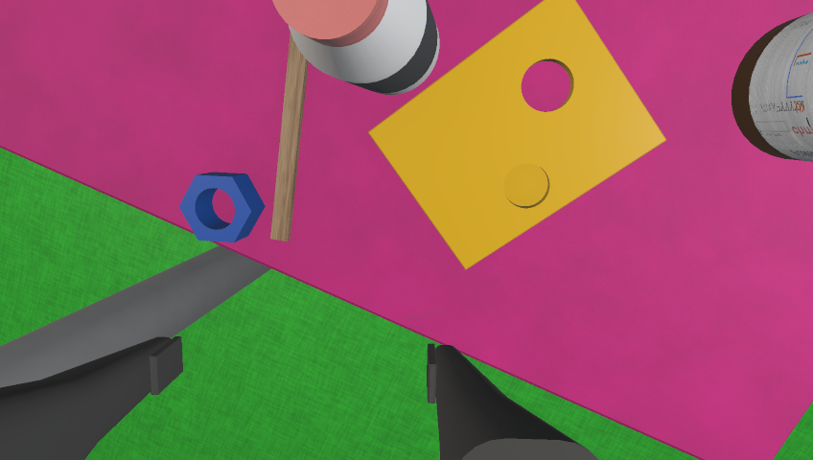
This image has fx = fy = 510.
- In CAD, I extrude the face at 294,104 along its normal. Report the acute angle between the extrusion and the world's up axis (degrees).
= 0
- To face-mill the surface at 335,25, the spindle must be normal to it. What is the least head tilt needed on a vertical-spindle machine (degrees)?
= 0
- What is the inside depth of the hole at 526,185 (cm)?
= 0.6
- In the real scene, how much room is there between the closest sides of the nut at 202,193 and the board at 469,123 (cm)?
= 6.6
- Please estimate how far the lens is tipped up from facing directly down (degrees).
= 13
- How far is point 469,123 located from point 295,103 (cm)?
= 8.3
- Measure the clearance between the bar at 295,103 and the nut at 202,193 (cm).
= 0.6
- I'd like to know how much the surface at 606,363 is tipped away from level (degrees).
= 0
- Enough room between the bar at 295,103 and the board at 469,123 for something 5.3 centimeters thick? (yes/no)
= No
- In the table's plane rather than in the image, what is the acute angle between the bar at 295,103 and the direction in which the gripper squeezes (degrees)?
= 83
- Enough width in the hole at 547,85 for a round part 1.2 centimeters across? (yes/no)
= Yes
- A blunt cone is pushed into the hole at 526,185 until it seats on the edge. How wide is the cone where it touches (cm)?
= 2.1
